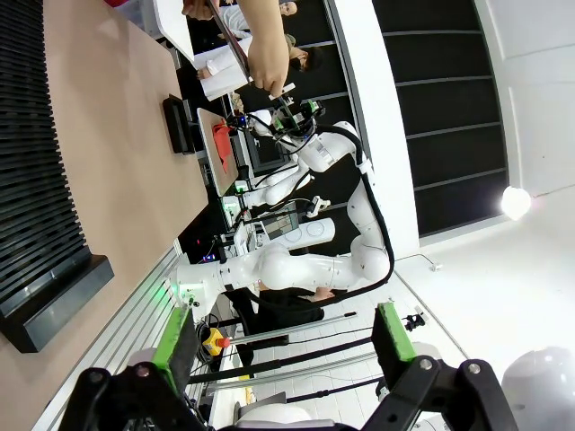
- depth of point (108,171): 0.5 meters
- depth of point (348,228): 5.1 meters
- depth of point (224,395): 1.1 meters
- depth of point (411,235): 4.9 meters
